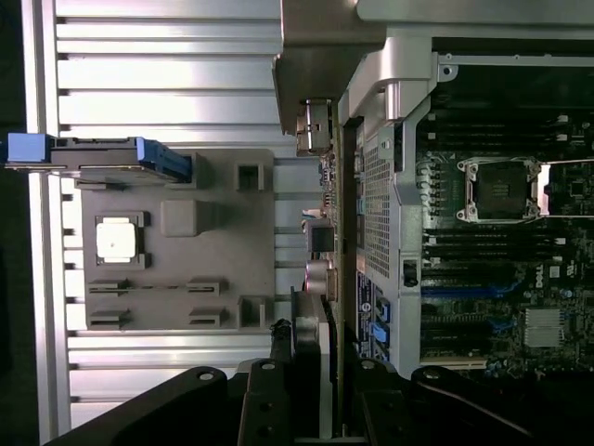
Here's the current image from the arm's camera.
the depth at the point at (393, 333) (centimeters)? 27.5 centimeters
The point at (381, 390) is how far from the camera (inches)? 3.7 inches
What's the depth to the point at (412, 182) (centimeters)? 27.5 centimeters
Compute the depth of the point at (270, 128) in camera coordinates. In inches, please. 16.6 inches
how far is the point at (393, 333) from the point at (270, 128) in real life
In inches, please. 10.4 inches
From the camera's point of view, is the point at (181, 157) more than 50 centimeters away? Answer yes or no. no
